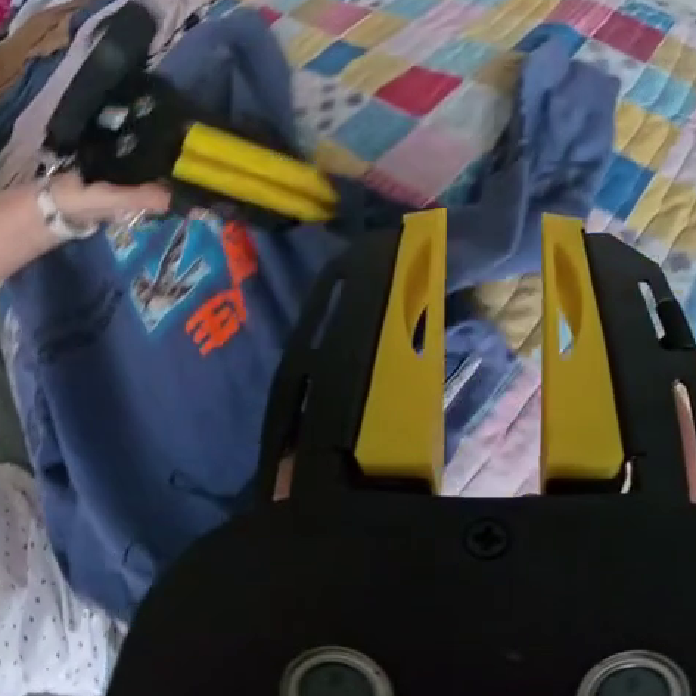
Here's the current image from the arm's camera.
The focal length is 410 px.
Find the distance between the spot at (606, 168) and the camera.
0.264 metres

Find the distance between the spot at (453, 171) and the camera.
0.312 metres

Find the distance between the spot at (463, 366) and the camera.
0.266 metres

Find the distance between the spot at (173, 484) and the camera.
0.313 metres

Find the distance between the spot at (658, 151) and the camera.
0.253 metres

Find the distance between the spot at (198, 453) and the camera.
0.313 metres

